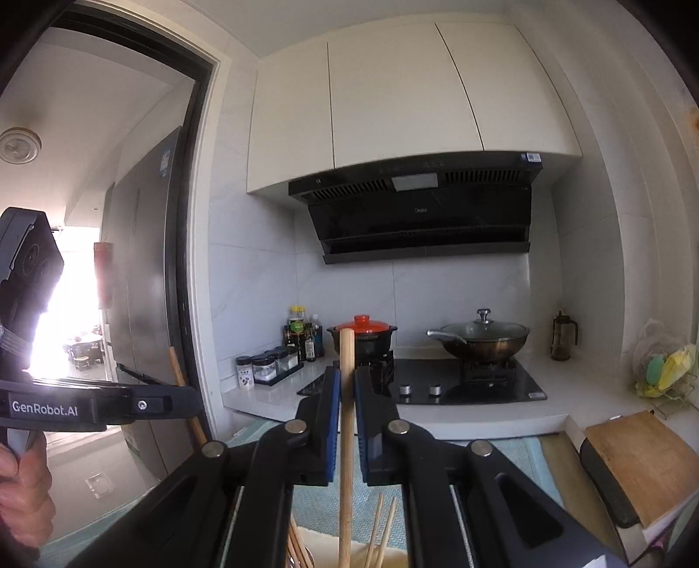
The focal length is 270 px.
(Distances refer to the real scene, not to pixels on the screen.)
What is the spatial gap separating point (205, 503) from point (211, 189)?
96.1 centimetres

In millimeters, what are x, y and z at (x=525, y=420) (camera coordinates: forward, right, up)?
(492, 432, -283)

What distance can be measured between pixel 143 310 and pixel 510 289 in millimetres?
1576

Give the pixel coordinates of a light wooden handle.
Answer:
(346, 437)

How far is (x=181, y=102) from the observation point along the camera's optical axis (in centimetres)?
80.2

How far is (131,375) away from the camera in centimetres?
103.3

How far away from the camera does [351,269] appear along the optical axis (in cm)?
124.2

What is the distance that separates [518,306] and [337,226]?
84.7 cm

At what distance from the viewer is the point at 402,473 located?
0.066 metres

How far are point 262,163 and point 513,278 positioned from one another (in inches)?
45.13

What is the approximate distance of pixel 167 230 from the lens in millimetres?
798

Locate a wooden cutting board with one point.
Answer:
[642,463]

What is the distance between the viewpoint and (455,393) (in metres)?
0.709

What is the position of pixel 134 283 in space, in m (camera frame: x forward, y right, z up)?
(0.938, -0.954, 0.087)

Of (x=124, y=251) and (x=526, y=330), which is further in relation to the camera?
(x=124, y=251)

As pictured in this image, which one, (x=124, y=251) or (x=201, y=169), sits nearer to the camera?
(x=201, y=169)

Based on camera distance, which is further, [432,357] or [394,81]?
[432,357]

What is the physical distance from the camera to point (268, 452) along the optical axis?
0.221 ft

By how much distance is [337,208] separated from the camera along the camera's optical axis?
1023 mm
